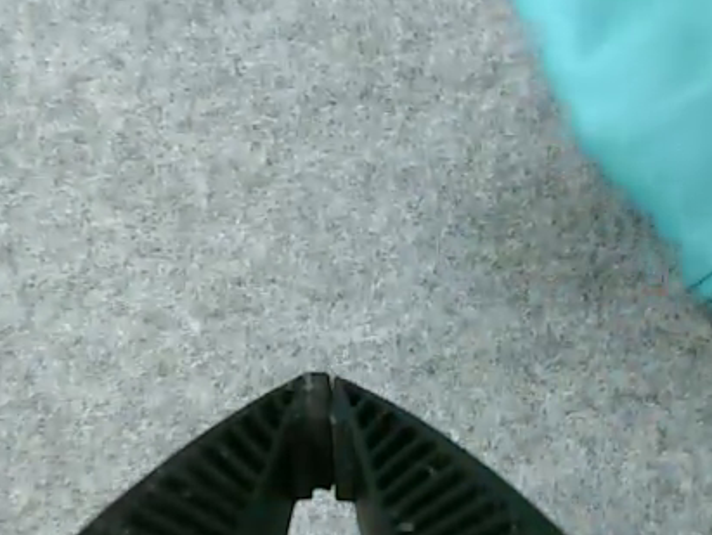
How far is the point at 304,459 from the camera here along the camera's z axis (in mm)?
121

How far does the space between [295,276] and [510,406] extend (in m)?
0.062

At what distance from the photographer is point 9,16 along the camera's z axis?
0.701ft

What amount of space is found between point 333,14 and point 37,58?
8.0cm

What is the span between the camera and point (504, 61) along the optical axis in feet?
0.651

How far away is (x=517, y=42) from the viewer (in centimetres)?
19.9

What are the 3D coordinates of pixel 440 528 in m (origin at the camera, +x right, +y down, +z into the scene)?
(0.010, 0.031, 0.094)

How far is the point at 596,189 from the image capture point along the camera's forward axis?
19.4 cm

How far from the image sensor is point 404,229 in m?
0.198

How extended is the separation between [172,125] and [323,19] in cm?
4.8

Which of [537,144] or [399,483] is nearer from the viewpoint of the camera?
[399,483]

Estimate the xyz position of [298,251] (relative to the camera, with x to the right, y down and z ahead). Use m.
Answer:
(-0.015, -0.004, 0.200)

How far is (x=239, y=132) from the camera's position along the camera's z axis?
20.4cm

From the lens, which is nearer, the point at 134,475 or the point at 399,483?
the point at 399,483

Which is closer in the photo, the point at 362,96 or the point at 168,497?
the point at 168,497

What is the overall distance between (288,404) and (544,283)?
3.61 inches

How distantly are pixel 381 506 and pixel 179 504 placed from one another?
2.5cm

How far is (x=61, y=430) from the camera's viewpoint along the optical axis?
0.665 feet

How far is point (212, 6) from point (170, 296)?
0.077 m

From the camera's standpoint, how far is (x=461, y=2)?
0.659 ft

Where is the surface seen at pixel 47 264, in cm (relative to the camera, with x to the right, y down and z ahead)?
(-8.0, -0.1, 20.6)
